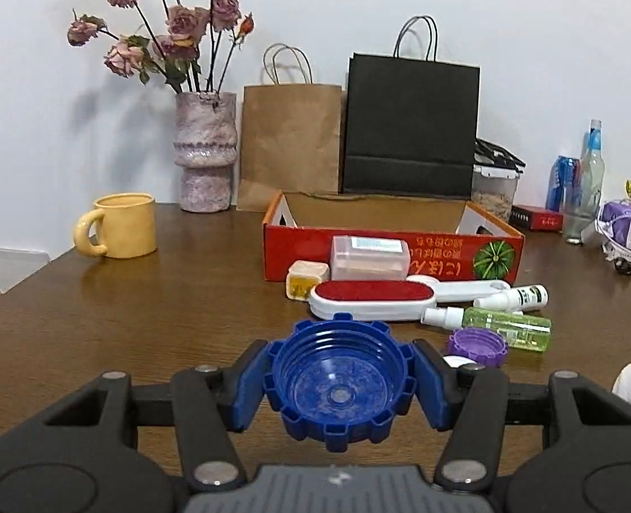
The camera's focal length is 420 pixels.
1. Which one is closer up, pixel (564, 150) or pixel (472, 439)?
Pixel (472, 439).
2. What's the camera depth reading for pixel (547, 114)?
83.3cm.
3. Guess how far pixel (160, 221) is from the lens.
75.1cm.
